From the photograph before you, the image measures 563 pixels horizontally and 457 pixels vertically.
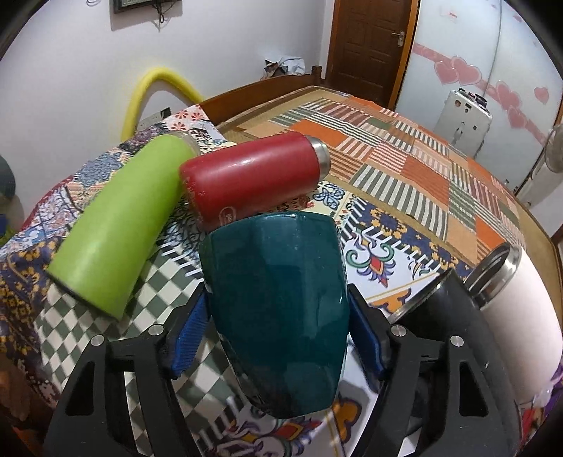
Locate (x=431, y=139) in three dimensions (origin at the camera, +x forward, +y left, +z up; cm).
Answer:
(77.4, -74.8, 43.8)

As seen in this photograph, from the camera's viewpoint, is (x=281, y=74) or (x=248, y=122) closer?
(x=248, y=122)

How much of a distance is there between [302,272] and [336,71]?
2.818 m

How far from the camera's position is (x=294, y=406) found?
75 millimetres

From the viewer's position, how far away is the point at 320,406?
0.077 meters

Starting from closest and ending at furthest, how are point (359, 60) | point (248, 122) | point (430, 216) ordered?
point (430, 216) → point (248, 122) → point (359, 60)

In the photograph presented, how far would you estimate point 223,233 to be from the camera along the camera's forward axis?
87 mm

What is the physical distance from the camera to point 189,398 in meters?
0.095

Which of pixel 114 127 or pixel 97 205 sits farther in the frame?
pixel 114 127

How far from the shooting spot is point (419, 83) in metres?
1.190

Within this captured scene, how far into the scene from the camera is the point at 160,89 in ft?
2.767

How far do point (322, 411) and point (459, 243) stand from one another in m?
0.539

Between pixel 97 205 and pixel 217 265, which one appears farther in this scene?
pixel 97 205

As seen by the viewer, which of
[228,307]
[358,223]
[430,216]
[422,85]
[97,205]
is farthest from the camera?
[422,85]

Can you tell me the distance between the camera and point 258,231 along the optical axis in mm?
79

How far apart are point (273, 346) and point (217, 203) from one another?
0.099 meters

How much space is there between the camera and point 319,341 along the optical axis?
2.99 inches

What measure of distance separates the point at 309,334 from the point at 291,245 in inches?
1.39

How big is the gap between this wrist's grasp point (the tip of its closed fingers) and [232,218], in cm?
6.2

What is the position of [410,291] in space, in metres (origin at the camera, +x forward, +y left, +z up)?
(0.147, -0.109, -0.050)

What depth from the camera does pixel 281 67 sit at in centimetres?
135.3

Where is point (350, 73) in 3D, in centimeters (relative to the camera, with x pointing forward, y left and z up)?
(192.5, -87.3, 183.8)

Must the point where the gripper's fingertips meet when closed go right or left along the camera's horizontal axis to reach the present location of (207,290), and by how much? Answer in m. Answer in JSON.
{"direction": "left", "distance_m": 0.034}

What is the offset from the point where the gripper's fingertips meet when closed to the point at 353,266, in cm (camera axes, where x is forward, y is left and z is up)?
(3.2, -6.0, 0.8)

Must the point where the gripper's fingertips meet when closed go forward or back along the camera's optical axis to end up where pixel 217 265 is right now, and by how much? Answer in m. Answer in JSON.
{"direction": "back", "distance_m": 0.041}

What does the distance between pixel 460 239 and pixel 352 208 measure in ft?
1.515

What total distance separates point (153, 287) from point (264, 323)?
0.356ft
